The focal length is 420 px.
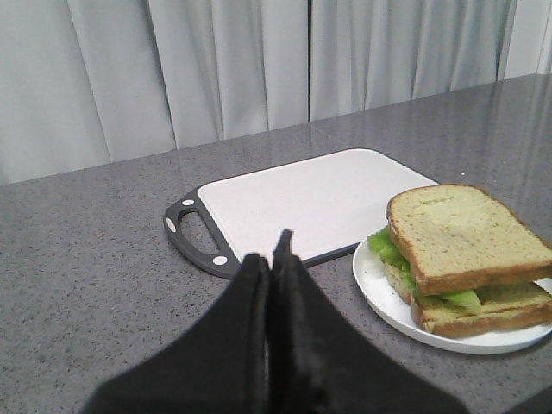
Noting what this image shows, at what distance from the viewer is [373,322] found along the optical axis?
368mm

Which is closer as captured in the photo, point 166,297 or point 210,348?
point 210,348

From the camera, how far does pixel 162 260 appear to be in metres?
0.471

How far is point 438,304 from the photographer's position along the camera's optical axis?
34.7 centimetres

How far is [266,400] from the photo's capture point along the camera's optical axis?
94 millimetres

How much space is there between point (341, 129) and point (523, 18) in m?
0.577

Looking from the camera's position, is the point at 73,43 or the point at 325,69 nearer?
the point at 73,43

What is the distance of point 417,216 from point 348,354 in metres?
0.352

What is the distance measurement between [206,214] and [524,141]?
0.540 meters

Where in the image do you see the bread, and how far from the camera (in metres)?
(461, 228), 0.377 metres

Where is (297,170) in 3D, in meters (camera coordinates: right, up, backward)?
(0.033, 0.027, -0.652)

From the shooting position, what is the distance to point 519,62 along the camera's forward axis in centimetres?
107.4

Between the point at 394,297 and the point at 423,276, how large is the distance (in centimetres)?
6.8

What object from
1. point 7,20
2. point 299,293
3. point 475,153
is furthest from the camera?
point 475,153

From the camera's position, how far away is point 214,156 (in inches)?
29.22

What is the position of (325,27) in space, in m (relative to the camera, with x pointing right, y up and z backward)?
(0.093, 0.305, -0.805)

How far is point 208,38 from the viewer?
28.79 inches

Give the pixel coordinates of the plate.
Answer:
[379,292]

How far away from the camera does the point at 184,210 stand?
55.7cm
